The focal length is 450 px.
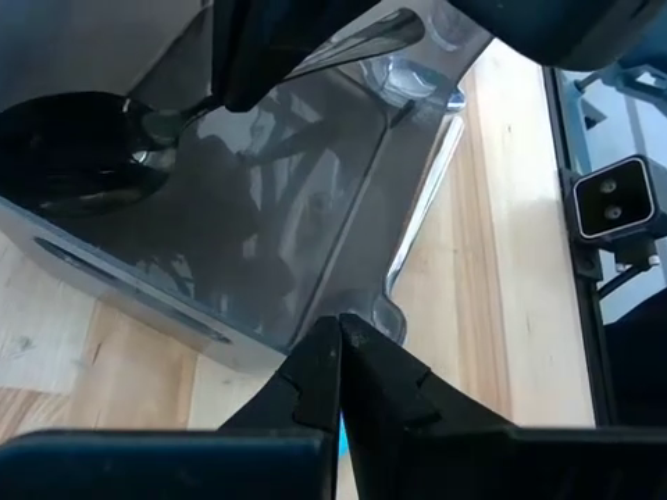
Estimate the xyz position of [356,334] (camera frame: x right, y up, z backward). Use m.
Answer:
(0.004, -0.017, -0.092)

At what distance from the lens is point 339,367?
8.3cm

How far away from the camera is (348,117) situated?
0.255 meters

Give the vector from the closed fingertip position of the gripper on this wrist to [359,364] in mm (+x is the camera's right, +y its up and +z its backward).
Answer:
(4, 0, 29)

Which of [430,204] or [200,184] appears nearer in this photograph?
[200,184]

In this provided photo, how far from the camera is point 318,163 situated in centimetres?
23.6

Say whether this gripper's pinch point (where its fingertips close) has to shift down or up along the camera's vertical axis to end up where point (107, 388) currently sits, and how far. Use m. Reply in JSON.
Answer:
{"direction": "down", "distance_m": 0.031}

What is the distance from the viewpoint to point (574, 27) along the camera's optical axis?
0.086 metres

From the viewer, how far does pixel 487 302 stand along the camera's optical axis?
26.0 centimetres

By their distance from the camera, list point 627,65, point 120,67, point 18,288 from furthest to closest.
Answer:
point 627,65
point 120,67
point 18,288

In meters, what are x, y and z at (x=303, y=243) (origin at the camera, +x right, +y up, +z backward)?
(-0.015, 0.003, -0.217)

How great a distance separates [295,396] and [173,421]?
4.88 inches

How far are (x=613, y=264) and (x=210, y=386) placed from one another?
26.3cm

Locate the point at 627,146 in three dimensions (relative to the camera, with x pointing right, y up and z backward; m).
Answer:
(1.258, 0.445, -2.038)

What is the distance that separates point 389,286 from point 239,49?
0.133 m

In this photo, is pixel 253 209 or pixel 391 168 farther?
pixel 391 168

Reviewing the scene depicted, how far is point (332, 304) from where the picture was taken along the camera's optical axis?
0.212m

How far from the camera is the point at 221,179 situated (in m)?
0.208

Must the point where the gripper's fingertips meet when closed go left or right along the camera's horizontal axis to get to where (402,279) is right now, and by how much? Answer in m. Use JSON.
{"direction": "right", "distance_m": 0.034}

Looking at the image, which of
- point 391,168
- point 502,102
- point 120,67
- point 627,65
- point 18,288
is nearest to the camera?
point 18,288

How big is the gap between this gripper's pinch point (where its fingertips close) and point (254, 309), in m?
0.093

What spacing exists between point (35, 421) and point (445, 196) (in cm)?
22.9

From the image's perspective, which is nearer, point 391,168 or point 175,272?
point 175,272

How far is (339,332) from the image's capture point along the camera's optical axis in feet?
0.307

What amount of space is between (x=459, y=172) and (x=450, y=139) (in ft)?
0.073

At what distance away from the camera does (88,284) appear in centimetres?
16.0

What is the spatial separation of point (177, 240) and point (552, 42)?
15.2 cm
